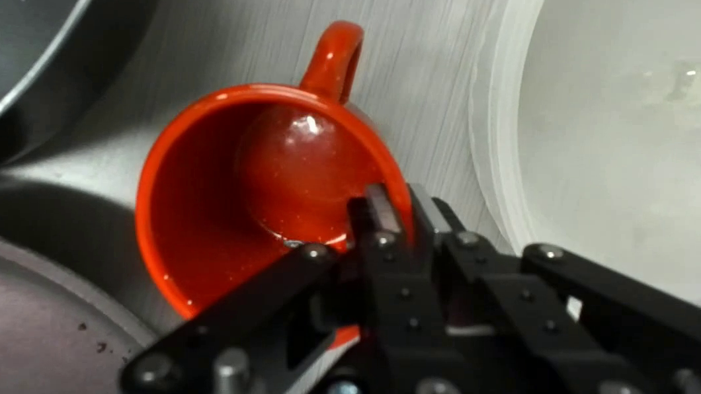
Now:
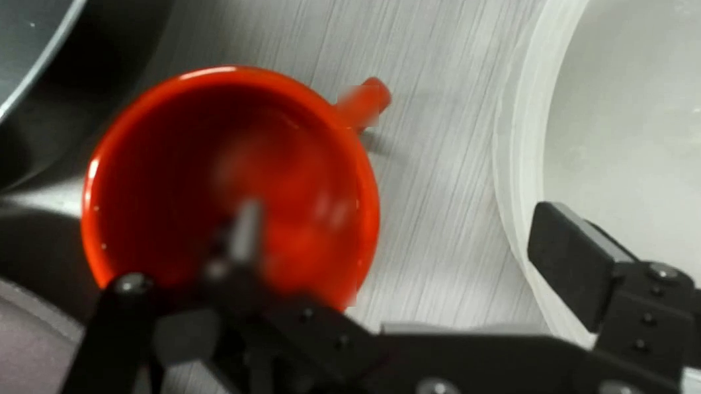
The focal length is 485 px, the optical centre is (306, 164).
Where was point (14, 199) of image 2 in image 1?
[11, 172]
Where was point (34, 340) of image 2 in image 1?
[38, 308]
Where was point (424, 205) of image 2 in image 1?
[407, 167]
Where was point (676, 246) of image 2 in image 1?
[629, 196]
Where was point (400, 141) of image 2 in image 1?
[384, 107]
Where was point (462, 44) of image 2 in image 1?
[440, 15]
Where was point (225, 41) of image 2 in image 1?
[215, 11]
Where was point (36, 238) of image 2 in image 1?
[34, 210]
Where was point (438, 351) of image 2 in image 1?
on the gripper
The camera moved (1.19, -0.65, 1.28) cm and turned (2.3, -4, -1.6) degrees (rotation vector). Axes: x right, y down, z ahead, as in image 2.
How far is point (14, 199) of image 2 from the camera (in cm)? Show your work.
Match in image 1: (11, 172)
Lens distortion: small
Corrected for the turn = (11, 172) rotated by (-2.3, 4, 1.6) degrees = (55, 183)
Parallax in x = 55 - 14 = 41 px
Pixels from centre = 55 - 306 = -251 px
Depth = (focal length × move right - pixels from centre × move ahead) / parallax = (485 × 1.19 - (-251) × 1.28) / 41 = (577.15 - (-321.28)) / 41 = 898.43 / 41 = 21.9 cm
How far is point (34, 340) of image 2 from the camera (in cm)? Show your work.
Match in image 1: (38, 308)
Lens distortion: small
Corrected for the turn = (38, 308) rotated by (-2.3, 4, 1.6) degrees = (74, 317)
Parallax in x = 74 - 34 = 40 px
Pixels from centre = 74 - 306 = -232 px
Depth = (focal length × move right - pixels from centre × move ahead) / parallax = (485 × 1.19 - (-232) × 1.28) / 40 = (577.15 - (-296.96)) / 40 = 874.11 / 40 = 21.9 cm
